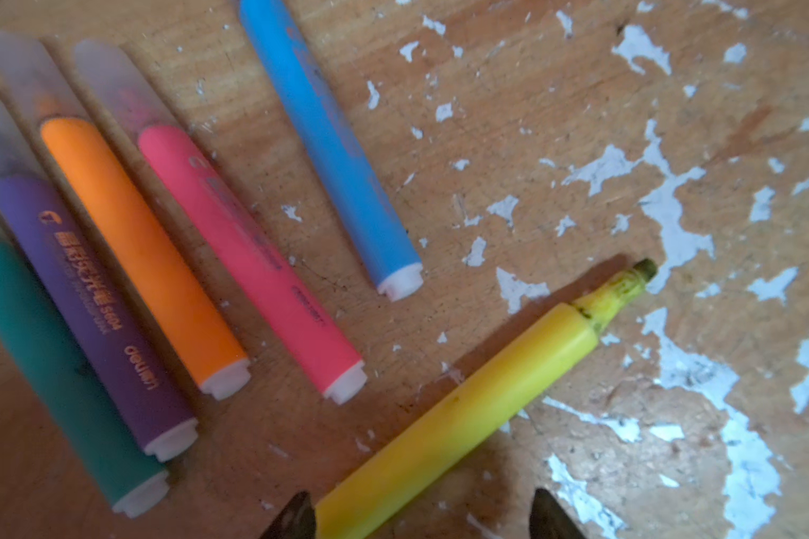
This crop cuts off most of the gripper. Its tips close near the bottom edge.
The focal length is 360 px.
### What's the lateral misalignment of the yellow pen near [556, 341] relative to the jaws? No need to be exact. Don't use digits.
Right by four centimetres

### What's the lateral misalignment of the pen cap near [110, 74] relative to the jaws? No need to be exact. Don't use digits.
Left by ten centimetres

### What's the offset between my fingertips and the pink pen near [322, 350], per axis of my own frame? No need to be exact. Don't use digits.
Left by three centimetres, up by three centimetres, forward by three centimetres

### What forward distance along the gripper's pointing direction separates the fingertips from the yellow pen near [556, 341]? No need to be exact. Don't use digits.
Two centimetres

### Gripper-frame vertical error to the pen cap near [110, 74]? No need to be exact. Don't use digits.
Up by ten centimetres

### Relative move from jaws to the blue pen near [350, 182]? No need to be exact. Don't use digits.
Left by two centimetres, up by seven centimetres, forward by five centimetres

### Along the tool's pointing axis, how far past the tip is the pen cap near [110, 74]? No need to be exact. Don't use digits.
Eight centimetres

